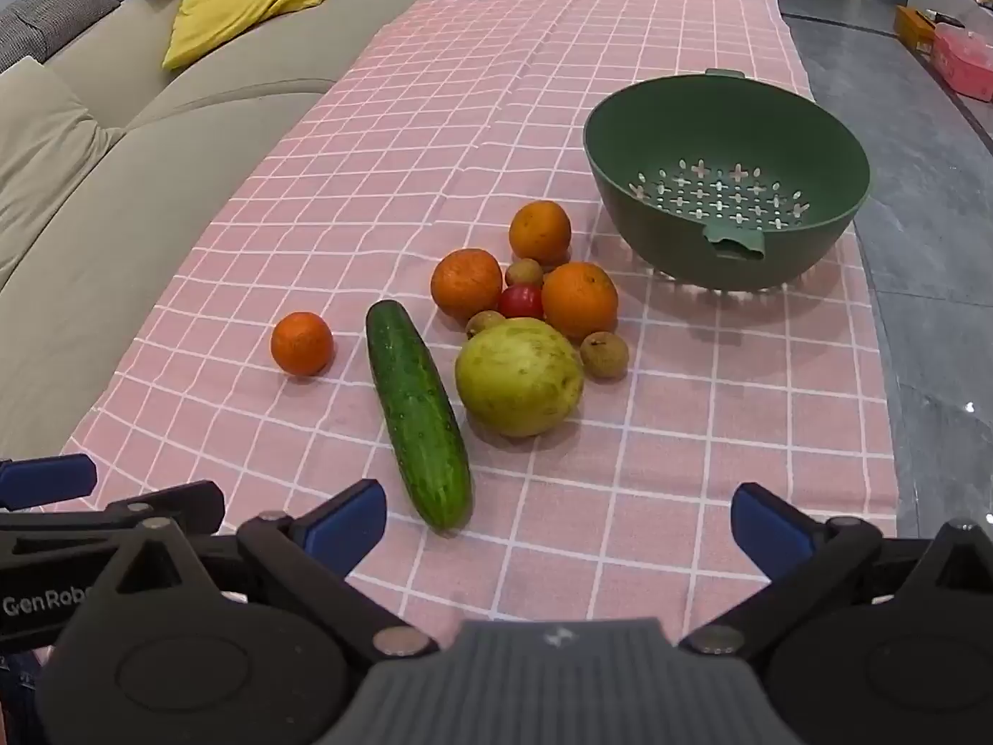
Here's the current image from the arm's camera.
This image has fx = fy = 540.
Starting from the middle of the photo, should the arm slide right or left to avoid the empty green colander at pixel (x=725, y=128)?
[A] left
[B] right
A
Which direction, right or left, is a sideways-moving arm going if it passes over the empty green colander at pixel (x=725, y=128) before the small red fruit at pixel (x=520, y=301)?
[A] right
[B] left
B
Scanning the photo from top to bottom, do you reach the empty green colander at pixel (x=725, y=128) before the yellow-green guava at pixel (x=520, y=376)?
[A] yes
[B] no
A
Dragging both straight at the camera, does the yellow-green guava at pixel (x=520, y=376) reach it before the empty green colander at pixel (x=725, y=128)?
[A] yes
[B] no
A
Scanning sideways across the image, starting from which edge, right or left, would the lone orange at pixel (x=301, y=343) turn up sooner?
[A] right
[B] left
B
